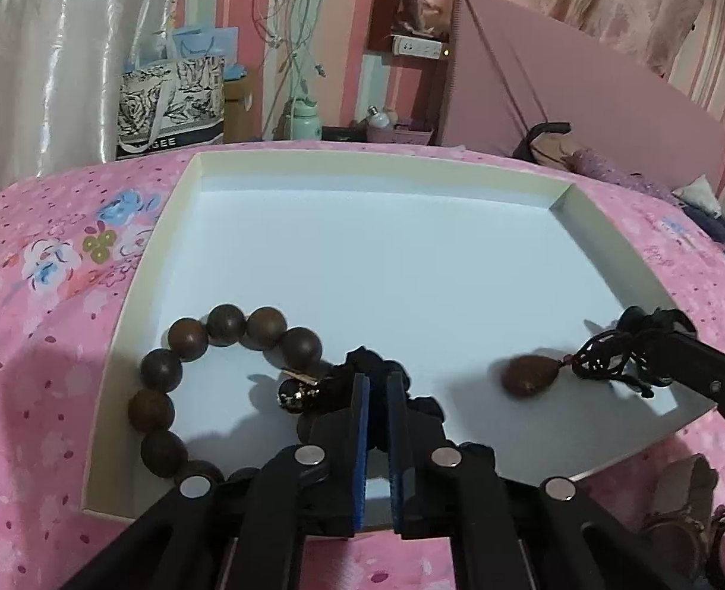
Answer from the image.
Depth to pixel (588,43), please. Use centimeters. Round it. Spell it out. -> Eighty-seven centimetres
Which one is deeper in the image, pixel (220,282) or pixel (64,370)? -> Pixel (220,282)
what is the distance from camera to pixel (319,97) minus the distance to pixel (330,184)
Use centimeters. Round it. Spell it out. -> Seventy-one centimetres
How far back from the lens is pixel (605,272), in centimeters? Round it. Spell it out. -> Twenty-five centimetres
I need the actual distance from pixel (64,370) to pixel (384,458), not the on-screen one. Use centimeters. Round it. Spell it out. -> Sixteen centimetres
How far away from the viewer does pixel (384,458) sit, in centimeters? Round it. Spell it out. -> Fourteen centimetres
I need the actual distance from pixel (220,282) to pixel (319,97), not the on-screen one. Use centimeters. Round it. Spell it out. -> Ninety-seven centimetres
